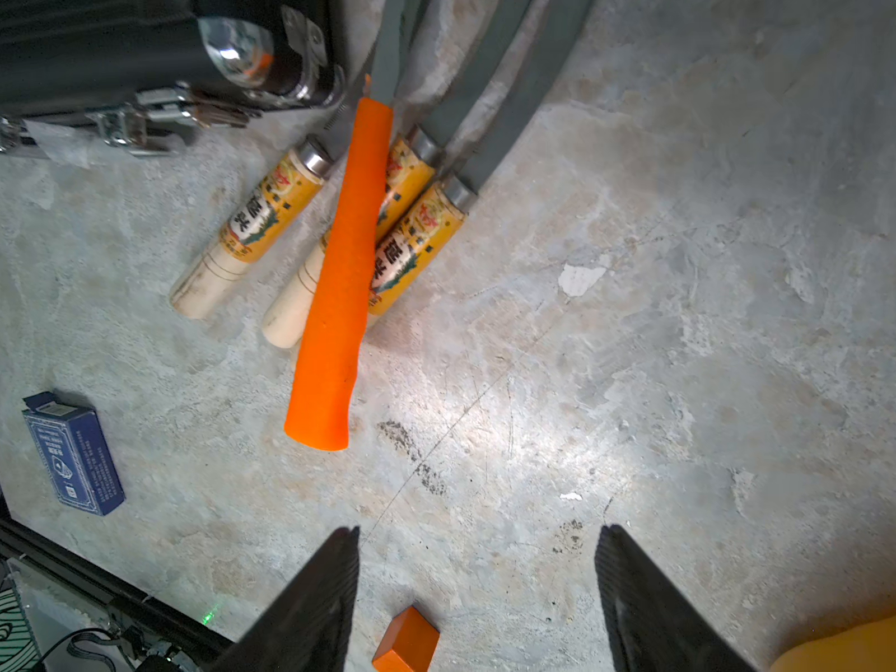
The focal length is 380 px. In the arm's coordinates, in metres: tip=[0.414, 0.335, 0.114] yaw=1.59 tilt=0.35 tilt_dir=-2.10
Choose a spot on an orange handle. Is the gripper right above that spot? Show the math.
Orange handle: pixel (316, 423)
Where the gripper would land: (534, 378)
Offset right in the picture ~ -0.092 m
Offset up in the picture ~ -0.012 m
Picture right, in the arm's axes = (cos(yaw), sin(yaw)) = (cos(1.59), sin(1.59)) = (-0.019, 1.000)
Picture up, in the arm's axes = (-sin(yaw), cos(yaw)) = (-1.000, -0.019)
Move = offset right * picture right + offset up * picture up = -0.092 * (-0.019, 1.000) + (-0.012) * (-1.000, -0.019) = (0.014, -0.092) m
New position = tip + move = (0.414, 0.335) + (0.014, -0.092) = (0.428, 0.243) m
Distance to move = sqrt(0.014**2 + (-0.092)**2) = 0.093 m
Lined up (within 0.02 m)? 0.093 >= 0.02, so no
